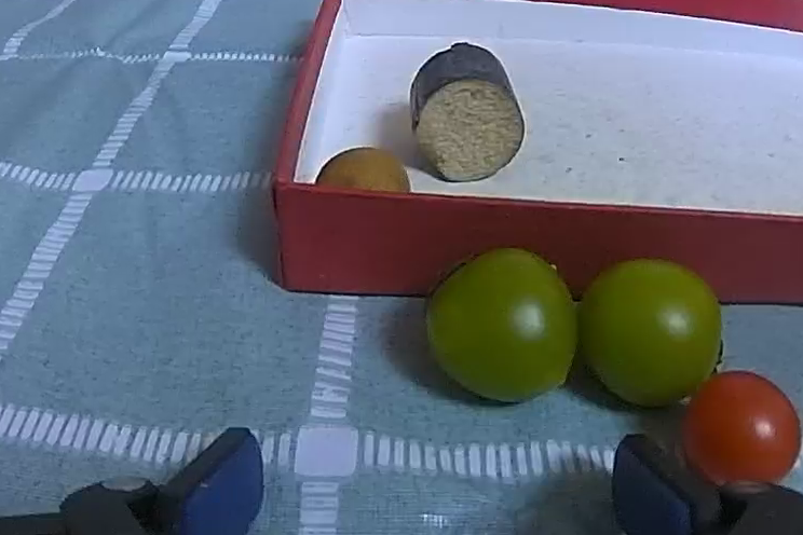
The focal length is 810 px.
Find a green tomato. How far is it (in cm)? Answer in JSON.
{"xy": [501, 323], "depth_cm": 17.0}
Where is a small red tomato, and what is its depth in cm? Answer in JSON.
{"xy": [740, 425], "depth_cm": 15.6}
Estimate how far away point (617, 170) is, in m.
0.266
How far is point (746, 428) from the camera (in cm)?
15.6
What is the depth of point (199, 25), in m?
0.358
